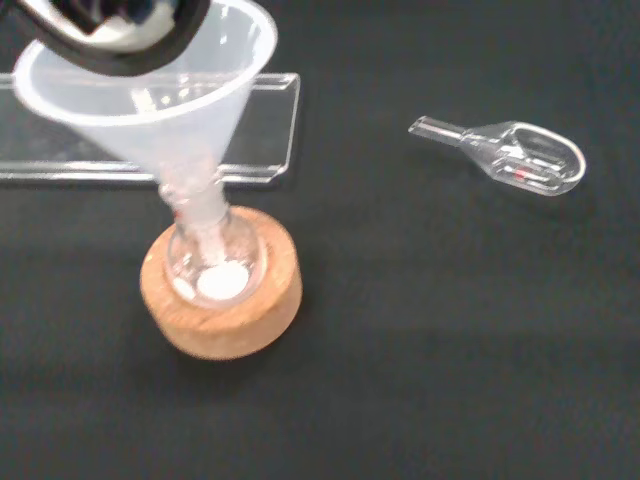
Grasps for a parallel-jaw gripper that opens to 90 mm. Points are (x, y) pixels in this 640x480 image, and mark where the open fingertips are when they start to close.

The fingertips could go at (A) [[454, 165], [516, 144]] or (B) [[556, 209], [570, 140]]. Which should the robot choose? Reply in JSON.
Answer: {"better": "B", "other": "finger_hits_object"}

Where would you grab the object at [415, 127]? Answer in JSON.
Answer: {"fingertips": [[539, 205], [564, 136]]}

